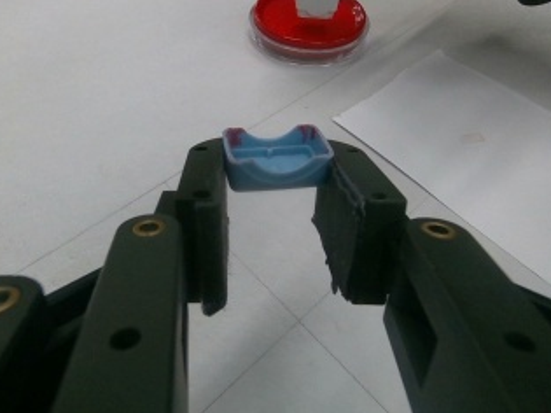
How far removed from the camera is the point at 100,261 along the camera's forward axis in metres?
0.157

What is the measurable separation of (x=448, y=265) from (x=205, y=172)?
0.182 feet

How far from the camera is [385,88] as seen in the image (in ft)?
0.782

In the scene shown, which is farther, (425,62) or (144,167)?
(425,62)

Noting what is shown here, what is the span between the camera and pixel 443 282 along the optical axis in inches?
2.57

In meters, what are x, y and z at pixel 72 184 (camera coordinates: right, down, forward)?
(-0.100, -0.011, 0.179)

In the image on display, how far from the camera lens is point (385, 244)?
85 mm

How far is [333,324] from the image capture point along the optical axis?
0.151 metres

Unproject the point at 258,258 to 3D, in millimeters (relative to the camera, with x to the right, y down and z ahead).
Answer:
(-8, 22, 165)

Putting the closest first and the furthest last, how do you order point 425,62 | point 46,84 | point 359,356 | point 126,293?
point 126,293
point 359,356
point 46,84
point 425,62

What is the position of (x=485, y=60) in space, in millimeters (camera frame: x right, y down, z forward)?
(139, -98, 264)

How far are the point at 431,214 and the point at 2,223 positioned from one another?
7.86 inches

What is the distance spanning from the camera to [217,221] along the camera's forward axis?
8.0 centimetres

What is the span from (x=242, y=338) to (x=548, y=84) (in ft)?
0.815

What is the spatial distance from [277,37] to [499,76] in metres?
0.145

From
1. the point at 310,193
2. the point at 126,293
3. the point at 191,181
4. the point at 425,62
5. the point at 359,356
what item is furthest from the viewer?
the point at 425,62

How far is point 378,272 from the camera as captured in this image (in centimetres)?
8.9

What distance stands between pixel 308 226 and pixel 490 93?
0.156 meters

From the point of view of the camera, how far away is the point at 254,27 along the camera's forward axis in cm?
24.7

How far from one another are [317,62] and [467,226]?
0.135m

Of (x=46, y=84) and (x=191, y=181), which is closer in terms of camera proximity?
(x=191, y=181)

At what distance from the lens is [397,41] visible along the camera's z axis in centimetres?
27.0
